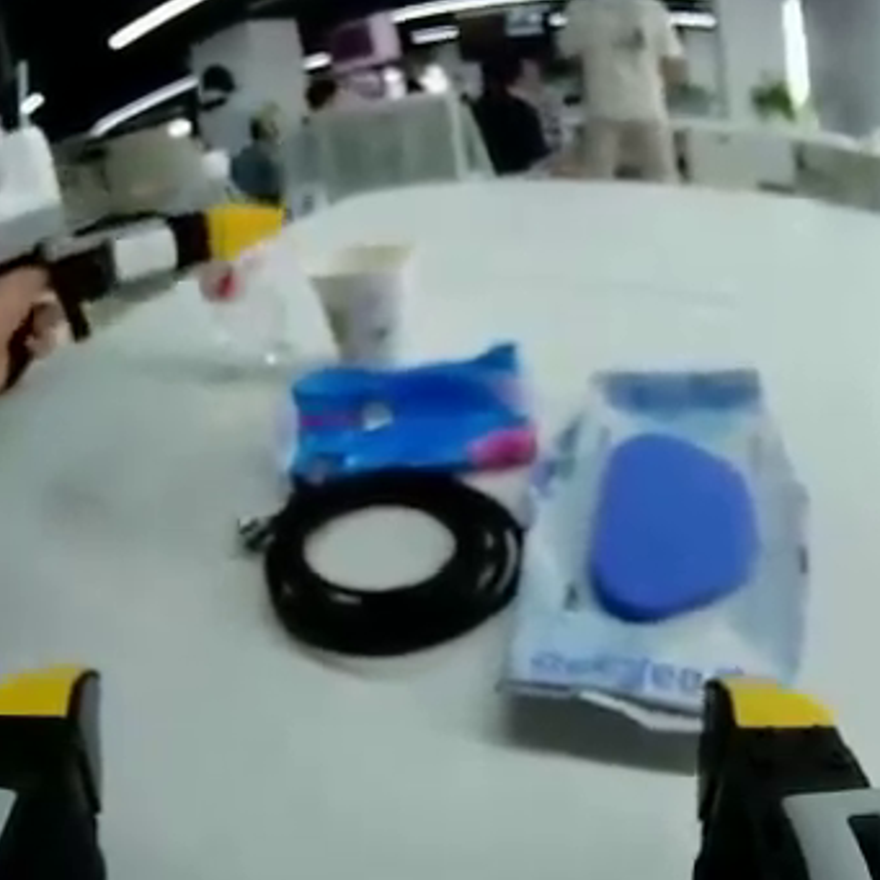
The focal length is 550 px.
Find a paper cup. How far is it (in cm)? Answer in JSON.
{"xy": [360, 285], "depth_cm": 33.3}
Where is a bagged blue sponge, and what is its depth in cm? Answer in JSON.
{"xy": [677, 543], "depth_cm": 19.9}
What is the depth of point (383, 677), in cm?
19.1
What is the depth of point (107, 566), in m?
0.267
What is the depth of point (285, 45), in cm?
475.4
